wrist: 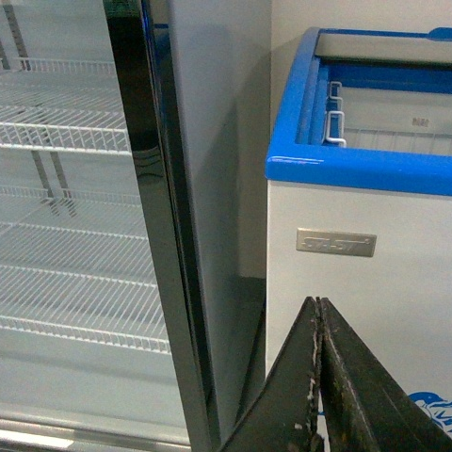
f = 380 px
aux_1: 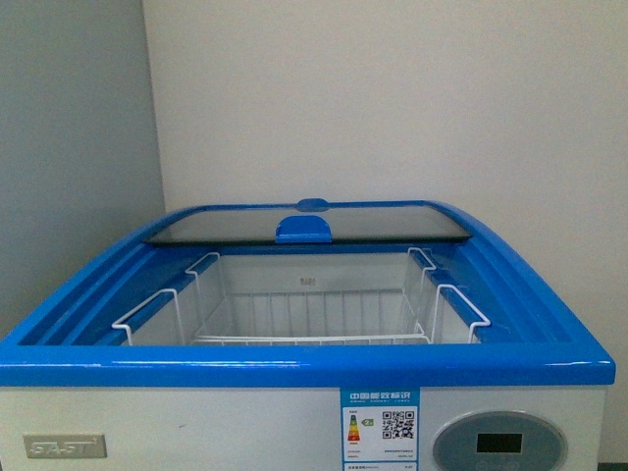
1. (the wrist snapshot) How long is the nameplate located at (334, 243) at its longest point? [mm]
71 millimeters
